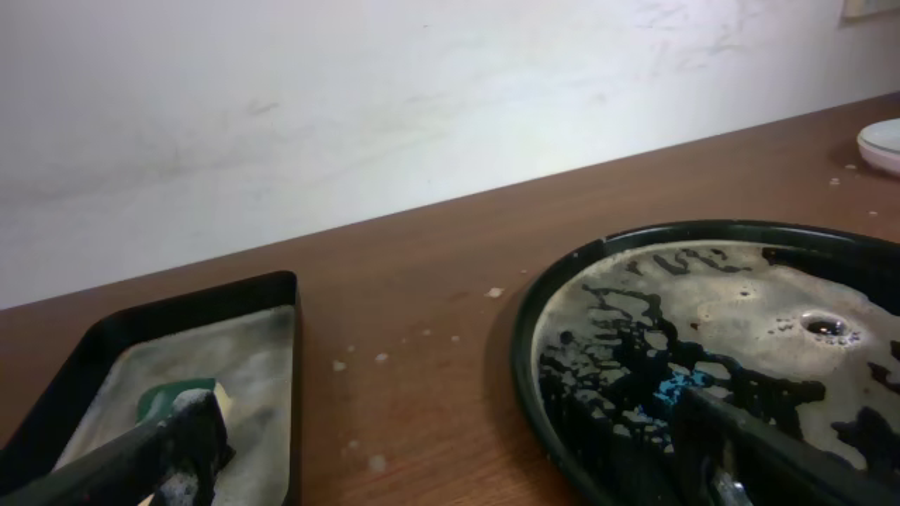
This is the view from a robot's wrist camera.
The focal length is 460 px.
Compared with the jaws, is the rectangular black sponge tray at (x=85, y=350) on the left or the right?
Left
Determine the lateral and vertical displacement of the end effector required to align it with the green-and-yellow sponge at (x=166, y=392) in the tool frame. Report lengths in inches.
7.8 inches to the left; 6.1 inches down
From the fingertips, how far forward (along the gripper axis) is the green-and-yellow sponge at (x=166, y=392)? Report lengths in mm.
About 171 millimetres
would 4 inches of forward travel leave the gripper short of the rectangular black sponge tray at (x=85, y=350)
Yes
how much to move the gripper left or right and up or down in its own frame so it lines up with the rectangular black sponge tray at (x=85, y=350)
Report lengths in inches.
12.3 inches to the left; 6.8 inches down
